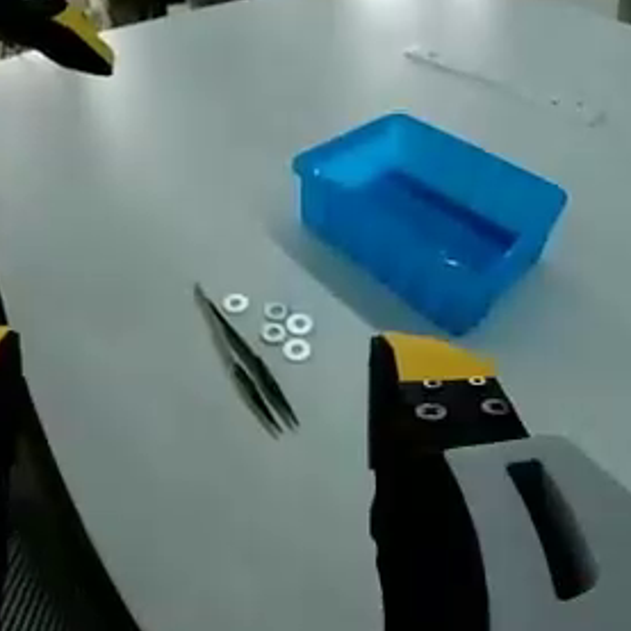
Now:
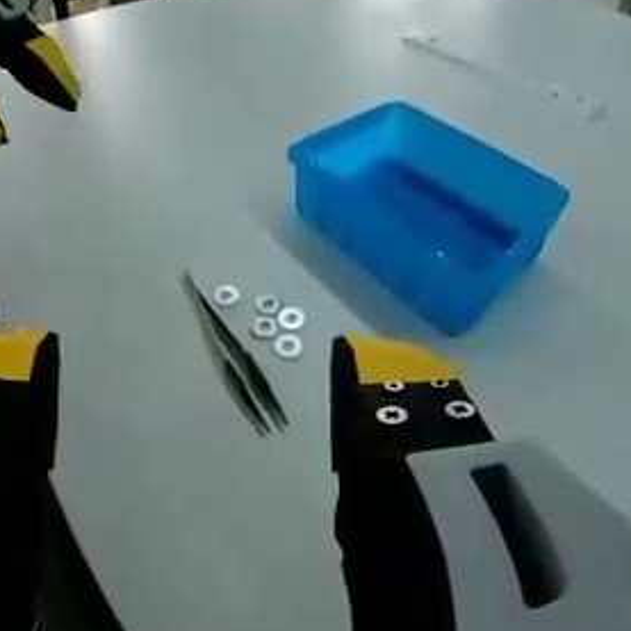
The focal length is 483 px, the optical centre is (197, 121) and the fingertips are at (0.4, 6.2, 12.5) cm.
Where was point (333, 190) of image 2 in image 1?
[338, 200]
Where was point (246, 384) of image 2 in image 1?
[257, 387]
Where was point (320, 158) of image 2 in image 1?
[324, 169]
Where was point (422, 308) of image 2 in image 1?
[429, 310]
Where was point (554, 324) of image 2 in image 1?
[559, 322]
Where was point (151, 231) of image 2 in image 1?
[160, 243]
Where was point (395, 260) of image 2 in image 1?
[401, 266]
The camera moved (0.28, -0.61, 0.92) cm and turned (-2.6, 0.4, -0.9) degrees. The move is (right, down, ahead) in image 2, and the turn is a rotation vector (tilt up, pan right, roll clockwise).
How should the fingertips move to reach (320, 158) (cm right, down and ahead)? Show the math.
Match in image 1: (324, 169)
Lens distortion: small
With the camera's turn undone = (324, 169) rotated by (2.6, -0.4, 0.9) degrees = (319, 149)
Shift in y = 149 - 158 = -9 px, too small to triangulate
Estimated depth ≈ 33.9 cm
Right of the camera ≈ 8.8 cm
Down from the camera ≈ 2.6 cm
Offset = (right, down, depth) - fingertips = (8.8, 2.6, 33.9) - (0.4, 6.2, 12.5) = (8.4, -3.6, 21.4) cm
Between the fingers? no
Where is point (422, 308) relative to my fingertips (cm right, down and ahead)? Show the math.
Match in image 1: (429, 310)
Lens distortion: too large to triangulate
Estimated depth ≈ 24.5 cm
Right of the camera ≈ 13.2 cm
Down from the camera ≈ 10.9 cm
Offset = (right, down, depth) - fingertips = (13.2, 10.9, 24.5) - (0.4, 6.2, 12.5) = (12.8, 4.7, 12.0) cm
Between the fingers? no
